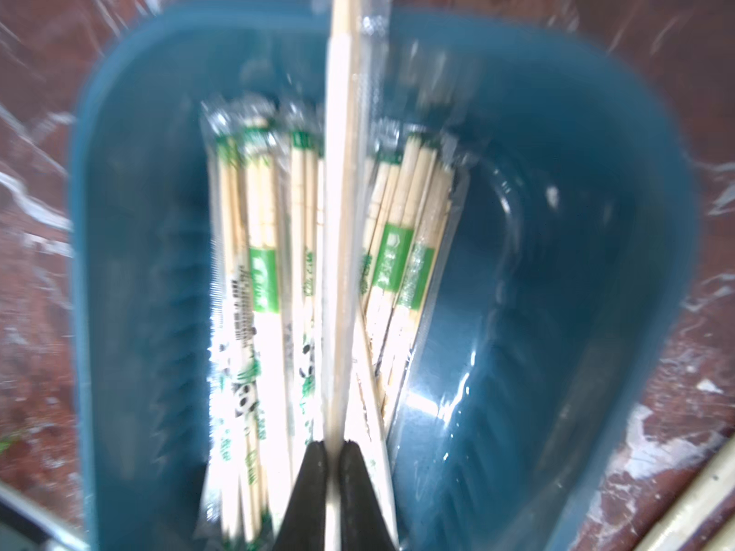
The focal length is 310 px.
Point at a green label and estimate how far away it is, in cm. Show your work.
Position in the image: (397, 236)
Edge pixels: (384, 289), (400, 226)
Size in pixels = sqrt((400 - 384)^2 + (289 - 226)^2) = 65 px
Real size: about 2.6 cm
Distance from the camera = focal length * real size / size in pixels = 310 * 2.6 / 65 = 12.4 cm
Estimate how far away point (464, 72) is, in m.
0.077
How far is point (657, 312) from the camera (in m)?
0.069
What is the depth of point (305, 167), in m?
0.117
